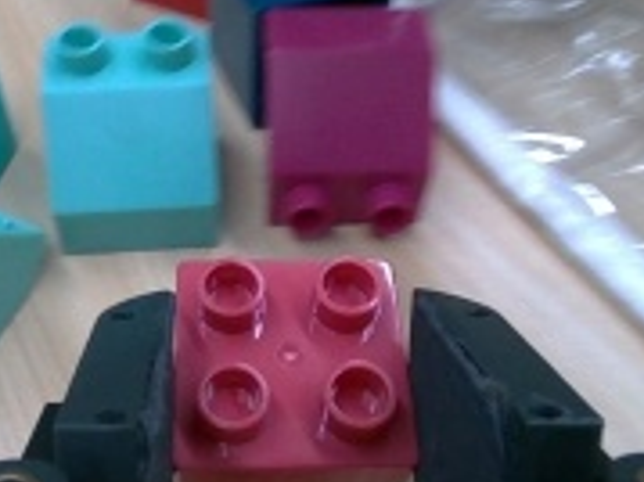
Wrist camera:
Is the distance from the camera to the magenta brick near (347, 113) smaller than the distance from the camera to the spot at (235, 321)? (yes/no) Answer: No.
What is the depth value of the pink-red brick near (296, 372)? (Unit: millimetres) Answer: Approx. 89 mm.
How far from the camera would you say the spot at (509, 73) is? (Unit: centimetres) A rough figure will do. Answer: Approx. 20 cm.
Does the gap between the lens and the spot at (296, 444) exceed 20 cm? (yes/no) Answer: No.
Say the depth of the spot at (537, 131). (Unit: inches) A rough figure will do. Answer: Approx. 7 in.
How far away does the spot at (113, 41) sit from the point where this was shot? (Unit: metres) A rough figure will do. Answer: Approx. 0.15 m.
